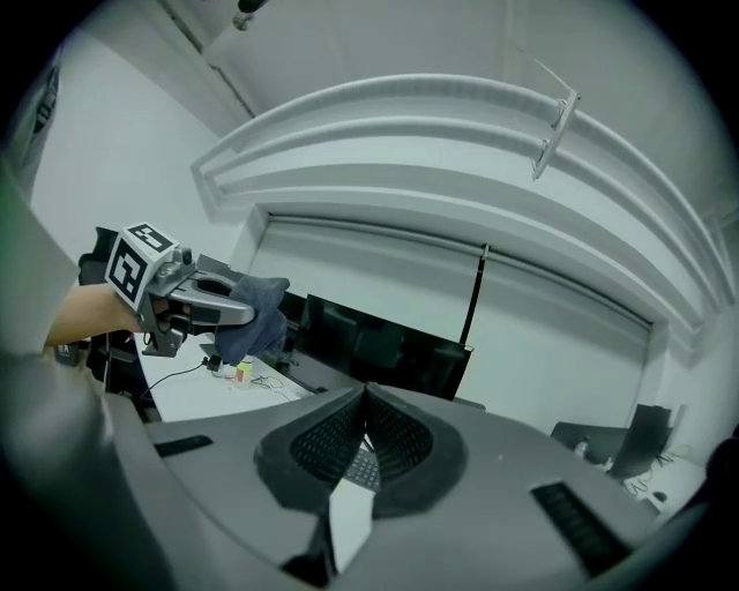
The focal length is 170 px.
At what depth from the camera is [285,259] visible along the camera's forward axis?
50.87 inches

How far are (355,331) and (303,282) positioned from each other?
782 mm

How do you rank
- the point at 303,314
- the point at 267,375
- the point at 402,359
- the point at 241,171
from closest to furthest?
the point at 402,359, the point at 303,314, the point at 267,375, the point at 241,171

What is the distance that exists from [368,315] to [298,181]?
119.8 centimetres

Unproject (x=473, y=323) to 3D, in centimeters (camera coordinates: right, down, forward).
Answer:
(56.8, 14.6, 86.6)

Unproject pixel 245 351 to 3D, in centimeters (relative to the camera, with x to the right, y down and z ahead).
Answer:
(-16.4, 7.2, 19.6)

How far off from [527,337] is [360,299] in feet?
3.280

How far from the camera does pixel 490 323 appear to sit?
84.1 centimetres

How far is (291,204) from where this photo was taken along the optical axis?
1169mm

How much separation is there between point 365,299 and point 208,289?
888mm

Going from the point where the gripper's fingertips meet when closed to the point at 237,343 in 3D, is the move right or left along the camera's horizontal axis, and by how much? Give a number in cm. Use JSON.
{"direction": "left", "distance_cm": 16.3}

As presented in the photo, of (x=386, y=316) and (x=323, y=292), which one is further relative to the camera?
(x=323, y=292)

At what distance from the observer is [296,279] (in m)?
1.226

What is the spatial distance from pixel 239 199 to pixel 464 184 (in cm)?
193.8

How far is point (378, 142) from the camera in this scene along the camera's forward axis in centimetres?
73.1

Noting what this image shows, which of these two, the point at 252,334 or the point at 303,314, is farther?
the point at 303,314

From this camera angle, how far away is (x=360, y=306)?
1.060 meters

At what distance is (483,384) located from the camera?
79.2 cm

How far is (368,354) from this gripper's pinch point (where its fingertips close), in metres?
0.483

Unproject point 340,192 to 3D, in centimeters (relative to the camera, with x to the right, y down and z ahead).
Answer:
(-18.9, -66.6, 100.2)

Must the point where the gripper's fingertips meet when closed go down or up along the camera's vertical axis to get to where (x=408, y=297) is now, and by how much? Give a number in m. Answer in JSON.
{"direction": "up", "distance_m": 0.052}

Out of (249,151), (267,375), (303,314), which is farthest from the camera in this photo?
(249,151)

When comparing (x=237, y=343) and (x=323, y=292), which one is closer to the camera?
(x=237, y=343)

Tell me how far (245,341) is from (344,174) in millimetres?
1135

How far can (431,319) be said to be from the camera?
3.076 feet

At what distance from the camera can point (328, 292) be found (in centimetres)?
113.5

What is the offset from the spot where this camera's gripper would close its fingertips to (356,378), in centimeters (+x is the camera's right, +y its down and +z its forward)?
(-4.0, 22.6, 46.2)
